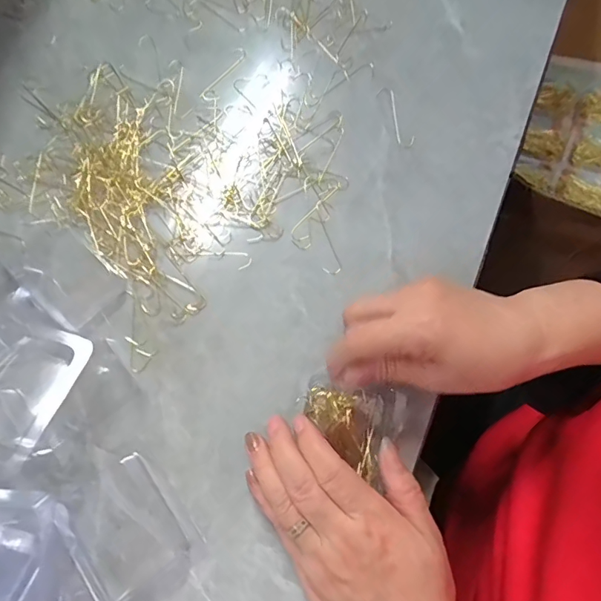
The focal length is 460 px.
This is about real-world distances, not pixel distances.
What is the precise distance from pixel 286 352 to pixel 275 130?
7.55 inches

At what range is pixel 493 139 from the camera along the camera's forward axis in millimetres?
388

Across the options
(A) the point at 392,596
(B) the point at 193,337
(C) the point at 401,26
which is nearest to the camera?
(A) the point at 392,596

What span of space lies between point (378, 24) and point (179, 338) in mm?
336

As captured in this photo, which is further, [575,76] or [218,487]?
[575,76]

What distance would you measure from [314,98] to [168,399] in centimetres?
27.9

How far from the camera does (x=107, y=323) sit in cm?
33.8

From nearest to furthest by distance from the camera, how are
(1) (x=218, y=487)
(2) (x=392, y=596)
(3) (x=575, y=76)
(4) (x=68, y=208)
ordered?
(2) (x=392, y=596), (1) (x=218, y=487), (4) (x=68, y=208), (3) (x=575, y=76)

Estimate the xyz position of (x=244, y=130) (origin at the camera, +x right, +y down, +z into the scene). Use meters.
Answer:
(-0.048, -0.145, 0.389)

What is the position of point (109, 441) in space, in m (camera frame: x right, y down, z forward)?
(-0.131, 0.096, 0.312)

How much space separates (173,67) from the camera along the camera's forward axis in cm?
41.2

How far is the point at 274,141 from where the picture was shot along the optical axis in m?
0.385

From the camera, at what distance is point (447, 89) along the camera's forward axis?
40.6cm

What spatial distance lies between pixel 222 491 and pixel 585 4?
2.382 ft

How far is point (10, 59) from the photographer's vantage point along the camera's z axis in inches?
16.63

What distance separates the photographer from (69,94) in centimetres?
40.5

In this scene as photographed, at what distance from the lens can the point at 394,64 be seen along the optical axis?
1.335ft

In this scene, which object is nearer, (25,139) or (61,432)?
(61,432)

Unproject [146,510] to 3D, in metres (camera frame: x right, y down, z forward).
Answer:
(-0.101, 0.137, 0.299)

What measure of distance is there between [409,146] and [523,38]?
162 mm

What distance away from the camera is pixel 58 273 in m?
0.351

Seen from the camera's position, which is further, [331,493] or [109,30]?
[109,30]

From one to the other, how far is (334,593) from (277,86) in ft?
1.258
